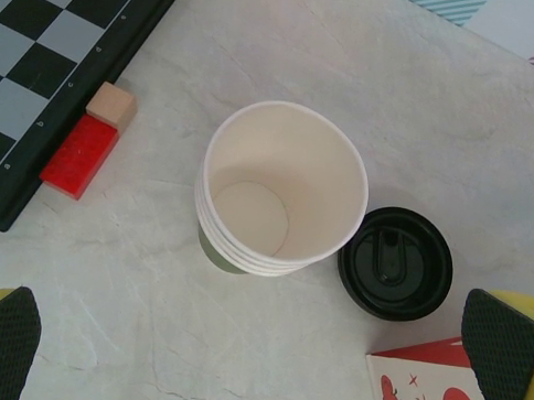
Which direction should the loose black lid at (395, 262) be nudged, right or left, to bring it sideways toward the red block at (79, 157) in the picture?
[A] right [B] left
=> B
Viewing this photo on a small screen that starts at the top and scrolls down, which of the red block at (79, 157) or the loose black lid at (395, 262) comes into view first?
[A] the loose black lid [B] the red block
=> B
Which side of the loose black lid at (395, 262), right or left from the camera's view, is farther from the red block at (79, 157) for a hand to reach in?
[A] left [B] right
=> B
